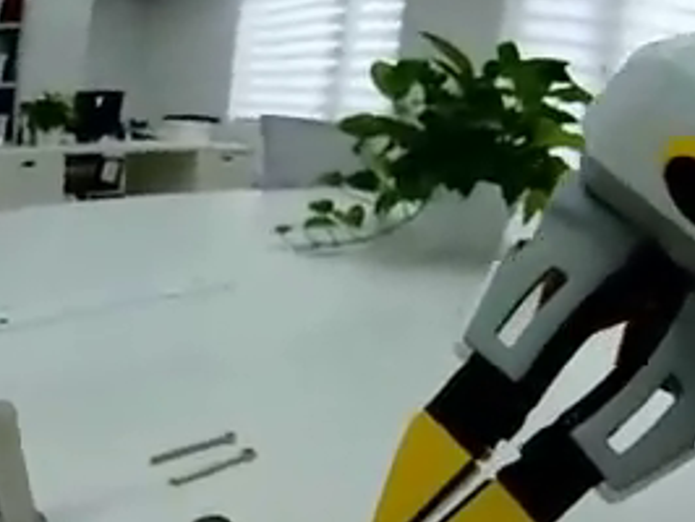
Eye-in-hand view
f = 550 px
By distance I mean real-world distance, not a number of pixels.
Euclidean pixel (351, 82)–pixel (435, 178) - 2.822 m.
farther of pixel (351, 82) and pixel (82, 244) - Pixel (351, 82).
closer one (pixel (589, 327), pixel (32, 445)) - Pixel (589, 327).
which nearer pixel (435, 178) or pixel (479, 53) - Pixel (435, 178).
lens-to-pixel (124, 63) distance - 4.975 m.
